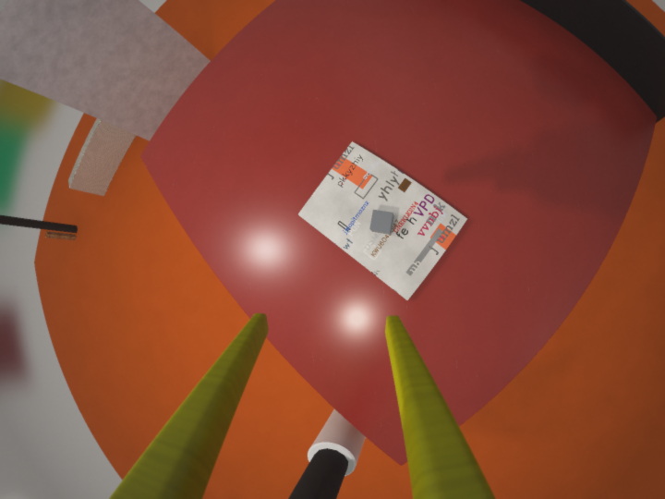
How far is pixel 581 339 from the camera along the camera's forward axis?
0.827 m

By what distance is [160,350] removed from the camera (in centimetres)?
150.1

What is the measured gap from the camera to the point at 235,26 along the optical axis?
60.24 inches

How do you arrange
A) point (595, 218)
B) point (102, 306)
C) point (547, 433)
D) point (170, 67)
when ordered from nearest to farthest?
1. point (595, 218)
2. point (547, 433)
3. point (170, 67)
4. point (102, 306)

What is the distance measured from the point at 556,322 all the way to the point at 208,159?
0.712 metres

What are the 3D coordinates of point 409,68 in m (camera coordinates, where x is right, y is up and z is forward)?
(0.139, 0.325, 0.394)

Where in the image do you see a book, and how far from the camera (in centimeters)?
[385, 190], 38.4 centimeters

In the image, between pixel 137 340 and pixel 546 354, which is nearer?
pixel 546 354

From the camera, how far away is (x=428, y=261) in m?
0.361

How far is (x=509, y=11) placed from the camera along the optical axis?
1.091 feet

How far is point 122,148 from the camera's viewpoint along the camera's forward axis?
171.9cm

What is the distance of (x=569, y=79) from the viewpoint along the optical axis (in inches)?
11.82

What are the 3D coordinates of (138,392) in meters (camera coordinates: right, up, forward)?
(-1.614, -1.185, 1.596)

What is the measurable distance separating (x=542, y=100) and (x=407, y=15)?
32.3cm

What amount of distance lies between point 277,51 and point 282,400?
144.1 centimetres

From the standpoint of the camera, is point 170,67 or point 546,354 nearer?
point 546,354

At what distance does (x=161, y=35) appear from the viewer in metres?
1.040

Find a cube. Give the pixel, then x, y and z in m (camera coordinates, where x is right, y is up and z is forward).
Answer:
[381,222], at (0.066, 0.037, 0.355)

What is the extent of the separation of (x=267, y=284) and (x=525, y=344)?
0.433 m
